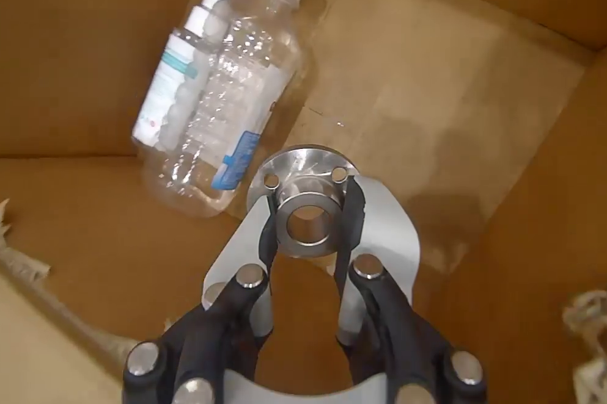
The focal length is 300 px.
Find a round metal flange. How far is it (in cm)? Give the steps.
Pixel: (310, 190)
Opposite edges: (283, 253), (313, 145)
Apparent size = √((313 - 283)² + (253 - 145)²) = 112 px
Actual size ≈ 4.9 cm
Distance from the camera = focal length × actual size / apparent size = 300 × 4.9 / 112 = 13.1 cm
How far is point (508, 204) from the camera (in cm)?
18.6
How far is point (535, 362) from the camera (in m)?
0.10
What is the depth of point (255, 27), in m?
0.18
